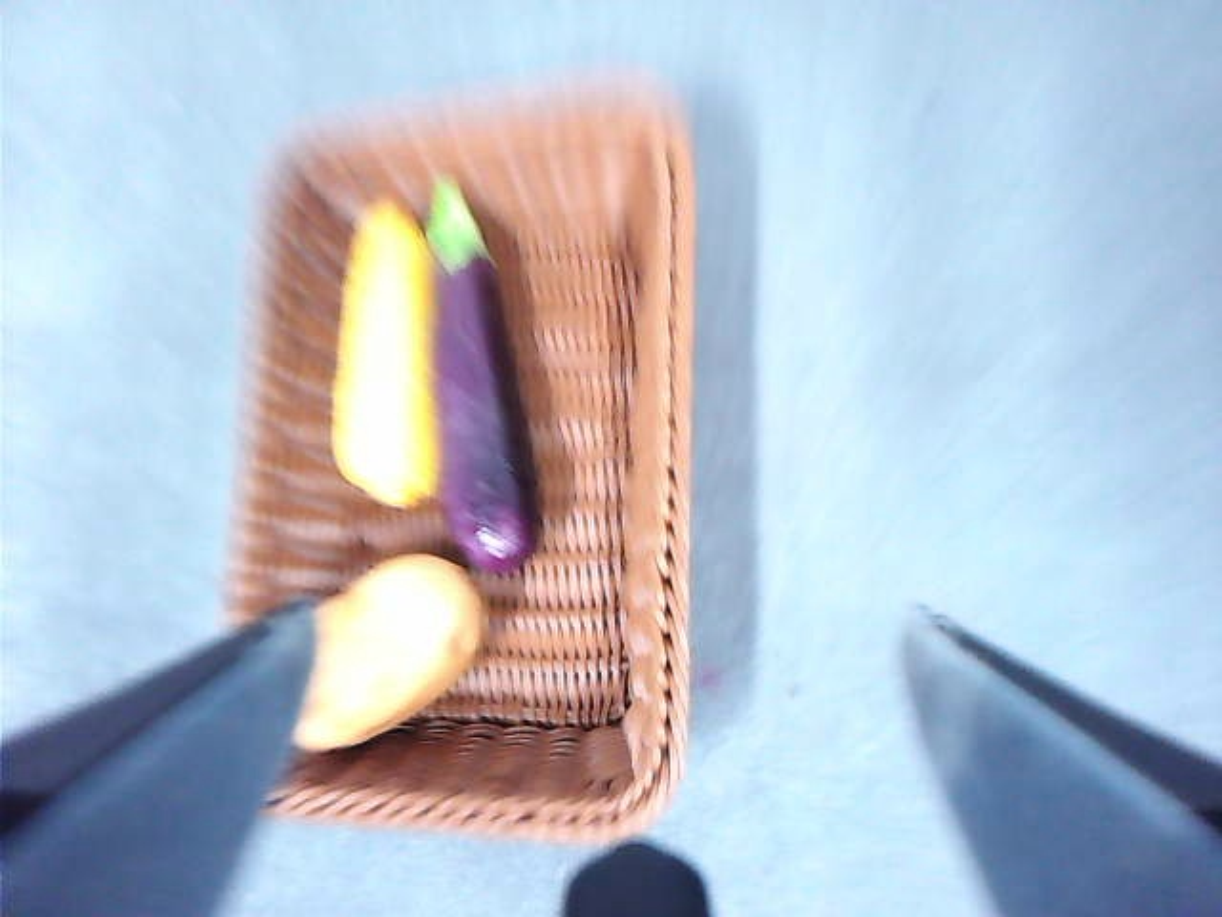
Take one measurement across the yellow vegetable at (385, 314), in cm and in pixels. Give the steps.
True span ≈ 14.2 cm
Endpoints: (385, 201), (385, 503)
Apparent span = 503 - 201 = 302 px
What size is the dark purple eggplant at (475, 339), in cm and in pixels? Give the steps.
True span ≈ 16.9 cm
Endpoints: (465, 201), (494, 572)
Apparent span = √((494 - 465)² + (572 - 201)²) = 372 px
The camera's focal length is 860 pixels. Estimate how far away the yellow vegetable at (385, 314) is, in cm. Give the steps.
Distance = focal length × true span / apparent span = 860 × 14.2 / 302 = 40.4 cm
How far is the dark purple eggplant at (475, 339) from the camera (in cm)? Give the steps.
Distance = focal length × true span / apparent span = 860 × 16.9 / 372 = 39.1 cm
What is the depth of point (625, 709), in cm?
36.3
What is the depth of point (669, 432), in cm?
32.3
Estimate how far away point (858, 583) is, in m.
0.363
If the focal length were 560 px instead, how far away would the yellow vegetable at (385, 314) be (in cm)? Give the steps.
Distance = focal length × true span / apparent span = 560 × 14.2 / 302 = 26.3 cm
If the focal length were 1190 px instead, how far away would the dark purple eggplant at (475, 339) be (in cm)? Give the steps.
Distance = focal length × true span / apparent span = 1190 × 16.9 / 372 = 54.1 cm
